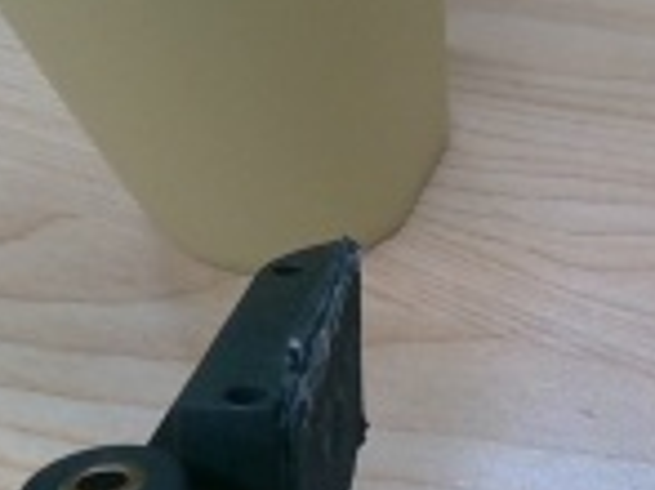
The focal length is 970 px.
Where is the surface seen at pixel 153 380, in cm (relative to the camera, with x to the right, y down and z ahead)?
(-3.4, 2.7, 20.0)

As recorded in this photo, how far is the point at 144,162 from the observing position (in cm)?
19.0

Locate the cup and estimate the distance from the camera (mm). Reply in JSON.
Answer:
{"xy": [180, 2], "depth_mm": 154}

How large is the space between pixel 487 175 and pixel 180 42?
0.083 meters

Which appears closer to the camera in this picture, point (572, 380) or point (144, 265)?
point (572, 380)

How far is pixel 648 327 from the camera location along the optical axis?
179mm

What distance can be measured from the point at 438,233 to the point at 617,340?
0.155 feet

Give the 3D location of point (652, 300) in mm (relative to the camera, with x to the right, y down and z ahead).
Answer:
(64, 11, 183)

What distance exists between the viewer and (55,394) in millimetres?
204

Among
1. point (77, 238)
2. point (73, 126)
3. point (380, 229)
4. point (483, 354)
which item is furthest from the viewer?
point (73, 126)

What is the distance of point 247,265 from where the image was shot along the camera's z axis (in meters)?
0.209

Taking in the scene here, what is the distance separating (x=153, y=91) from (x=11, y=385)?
75mm

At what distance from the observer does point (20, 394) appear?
20.6 cm

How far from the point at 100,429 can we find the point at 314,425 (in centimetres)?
12.1

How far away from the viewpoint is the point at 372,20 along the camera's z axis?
0.559 ft

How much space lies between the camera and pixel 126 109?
0.176 meters

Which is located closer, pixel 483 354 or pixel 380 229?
pixel 483 354

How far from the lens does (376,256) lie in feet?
0.682
